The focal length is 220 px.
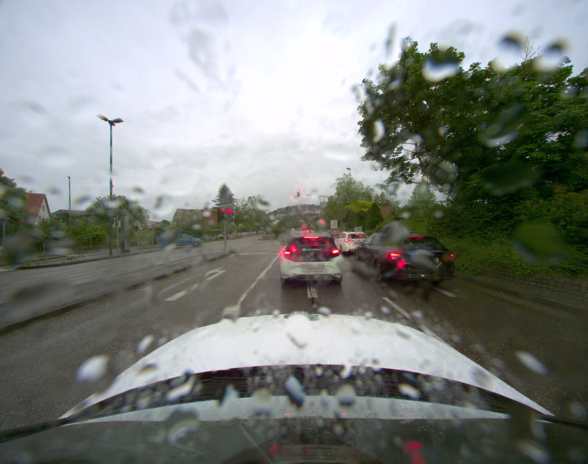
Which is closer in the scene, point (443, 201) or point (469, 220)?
point (469, 220)

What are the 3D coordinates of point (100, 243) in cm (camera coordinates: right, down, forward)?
(-2941, 189, 3270)

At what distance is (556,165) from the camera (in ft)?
22.5

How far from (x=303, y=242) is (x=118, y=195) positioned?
82352mm

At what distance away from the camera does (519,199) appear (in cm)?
818

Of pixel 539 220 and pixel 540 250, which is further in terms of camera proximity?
pixel 539 220

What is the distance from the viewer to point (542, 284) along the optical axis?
206 inches

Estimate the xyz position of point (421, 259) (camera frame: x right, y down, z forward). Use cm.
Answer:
(306, 72, 547)

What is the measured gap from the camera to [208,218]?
78.5 meters

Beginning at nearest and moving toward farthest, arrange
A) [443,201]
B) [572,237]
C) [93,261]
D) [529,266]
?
[529,266] < [572,237] < [443,201] < [93,261]

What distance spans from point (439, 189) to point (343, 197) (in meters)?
40.3

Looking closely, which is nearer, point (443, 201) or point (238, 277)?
point (238, 277)

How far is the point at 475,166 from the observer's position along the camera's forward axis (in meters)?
9.64

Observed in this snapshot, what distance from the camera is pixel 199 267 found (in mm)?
9465

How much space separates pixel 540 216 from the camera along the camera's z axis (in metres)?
6.76

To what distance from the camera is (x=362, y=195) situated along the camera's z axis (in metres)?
57.7

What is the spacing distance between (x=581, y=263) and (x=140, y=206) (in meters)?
85.7

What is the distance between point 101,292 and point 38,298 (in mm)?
1094

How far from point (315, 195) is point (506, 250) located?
23790mm

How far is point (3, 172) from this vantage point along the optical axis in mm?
26866

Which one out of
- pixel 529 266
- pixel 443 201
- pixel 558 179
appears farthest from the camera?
pixel 443 201

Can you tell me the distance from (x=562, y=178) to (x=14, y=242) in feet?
162

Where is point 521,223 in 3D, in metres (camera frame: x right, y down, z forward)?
(7.35, -0.24, 7.24)
